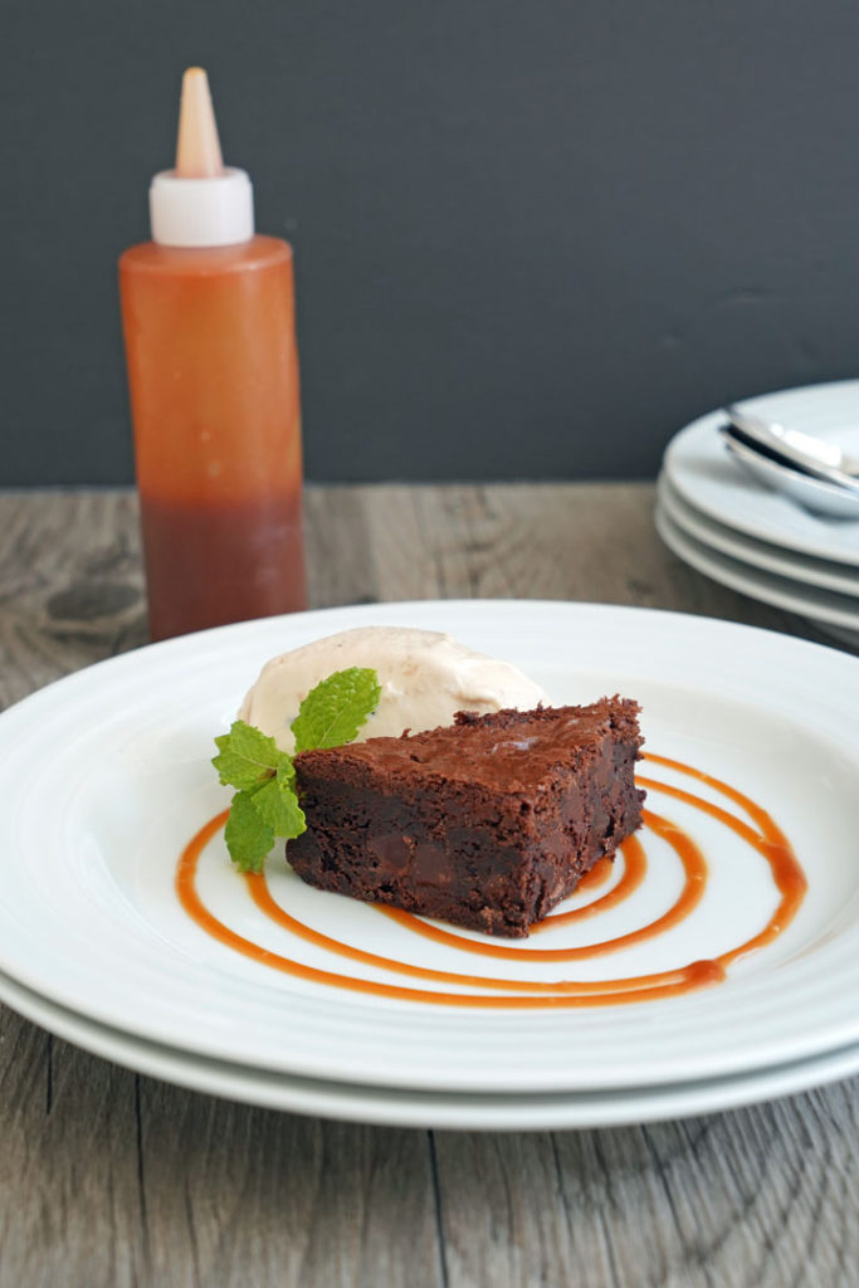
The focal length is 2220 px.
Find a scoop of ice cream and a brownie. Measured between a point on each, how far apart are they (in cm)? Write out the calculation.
Scoop of ice cream: pixel (400, 678), depth ≈ 62.5 cm
Brownie: pixel (473, 813), depth ≈ 57.0 cm
Difference in the image plane ≈ 3.9 cm
Depth difference = 62.5 − 57.0 = 5.5 cm
Distance = √(difference in the image plane² + depth difference²) = √(3.9² + 5.5²) = 6.7 cm
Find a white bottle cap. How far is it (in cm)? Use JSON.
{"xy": [200, 180], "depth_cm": 72.1}
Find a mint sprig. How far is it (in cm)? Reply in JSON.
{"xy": [277, 769], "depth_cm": 59.5}
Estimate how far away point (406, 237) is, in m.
0.935
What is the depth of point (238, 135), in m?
0.911
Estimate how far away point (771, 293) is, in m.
0.954
